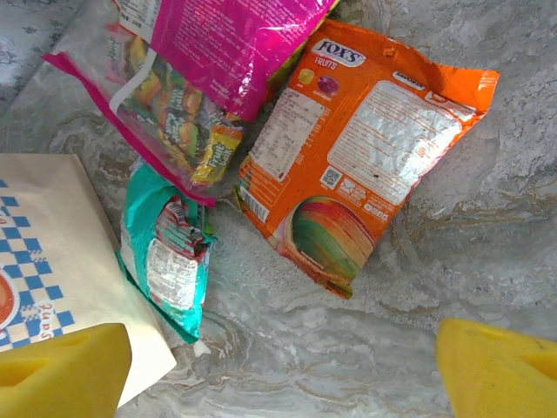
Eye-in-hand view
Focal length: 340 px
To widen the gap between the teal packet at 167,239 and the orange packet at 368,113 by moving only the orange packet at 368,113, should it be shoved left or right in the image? right
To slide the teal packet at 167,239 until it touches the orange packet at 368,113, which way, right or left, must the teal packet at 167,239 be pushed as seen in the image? right
